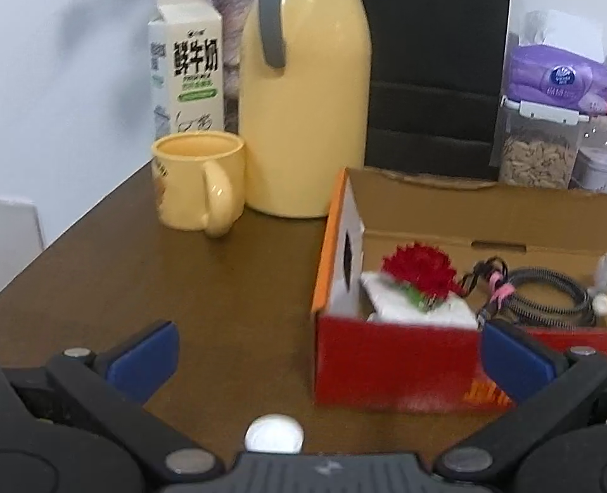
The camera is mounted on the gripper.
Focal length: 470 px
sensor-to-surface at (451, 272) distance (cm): 33
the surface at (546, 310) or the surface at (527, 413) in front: surface at (527, 413)
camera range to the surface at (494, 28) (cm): 50
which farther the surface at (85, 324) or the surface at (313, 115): surface at (313, 115)
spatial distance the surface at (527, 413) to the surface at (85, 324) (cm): 33
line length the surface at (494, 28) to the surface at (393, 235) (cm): 29
